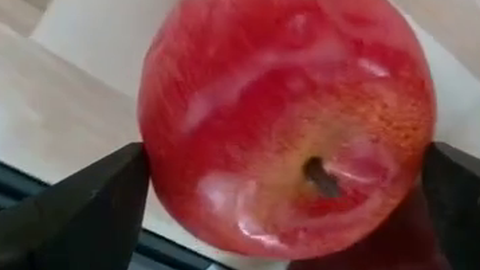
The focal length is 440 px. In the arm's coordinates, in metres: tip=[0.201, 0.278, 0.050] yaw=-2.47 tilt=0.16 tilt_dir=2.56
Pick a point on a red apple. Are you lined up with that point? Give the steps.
Red apple: pixel (288, 112)
Where the gripper would land: (286, 161)
Gap right in the picture ≈ -0.002 m
Gap up in the picture ≈ 0.022 m
Picture right, in the arm's axes = (cos(yaw), sin(yaw)) = (cos(-2.47), sin(-2.47)) = (-0.783, -0.622)
Picture up, in the arm's axes = (-sin(yaw), cos(yaw)) = (0.622, -0.783)
Move = gap right × picture right + gap up × picture up = -0.002 × (-0.783, -0.622) + 0.022 × (0.622, -0.783) = (0.015, -0.016) m
Goal = tip + move = (0.201, 0.278) + (0.015, -0.016) = (0.216, 0.262) m
Distance to move = √(0.015² + (-0.016)²) = 0.022 m
Lined up (within 0.02 m)? 0.022 ≥ 0.02, so no
